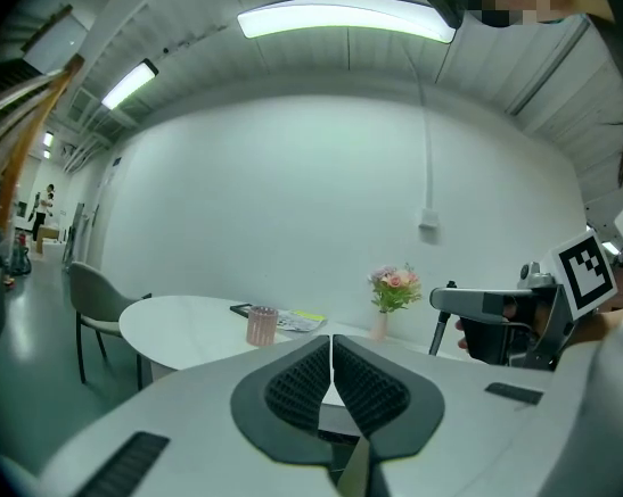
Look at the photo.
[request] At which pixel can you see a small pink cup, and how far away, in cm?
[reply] (261,326), 45.0 centimeters
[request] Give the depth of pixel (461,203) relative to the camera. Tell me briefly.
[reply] The estimated depth of pixel (461,203) from the camera is 75.6 centimeters.
